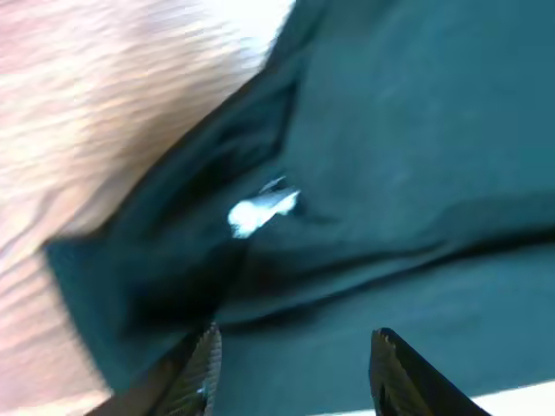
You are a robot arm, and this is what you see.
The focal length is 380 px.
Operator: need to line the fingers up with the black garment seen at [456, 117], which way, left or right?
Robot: I'd say right.
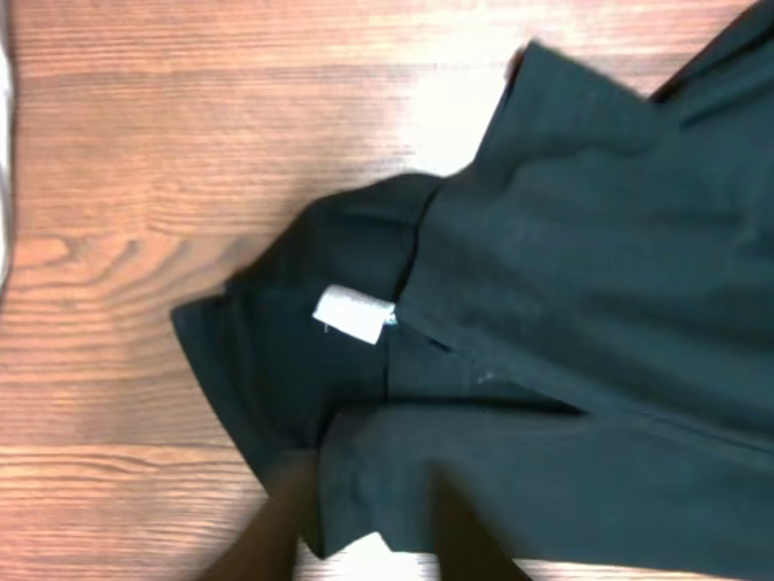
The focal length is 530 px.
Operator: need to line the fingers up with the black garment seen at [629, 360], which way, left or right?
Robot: I'd say right.
